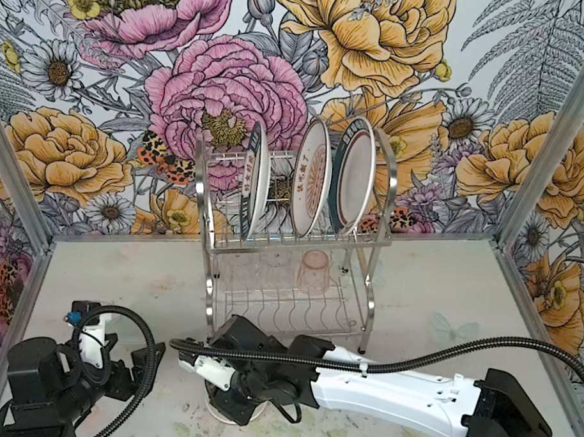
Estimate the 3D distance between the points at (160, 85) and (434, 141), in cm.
60.4
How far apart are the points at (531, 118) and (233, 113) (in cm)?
63.9
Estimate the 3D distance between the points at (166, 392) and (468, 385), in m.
0.623
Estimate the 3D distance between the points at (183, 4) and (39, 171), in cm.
52.1
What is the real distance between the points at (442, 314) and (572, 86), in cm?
53.1
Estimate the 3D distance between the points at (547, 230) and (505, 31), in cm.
46.3
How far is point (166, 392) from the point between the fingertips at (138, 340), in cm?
23.1
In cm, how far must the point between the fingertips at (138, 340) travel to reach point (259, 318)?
32.3
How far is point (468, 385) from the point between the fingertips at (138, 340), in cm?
49.0
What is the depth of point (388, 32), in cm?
90.7
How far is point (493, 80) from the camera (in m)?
0.982
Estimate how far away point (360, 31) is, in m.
0.905
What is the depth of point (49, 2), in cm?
86.3
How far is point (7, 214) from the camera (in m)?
1.123
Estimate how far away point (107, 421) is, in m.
0.922
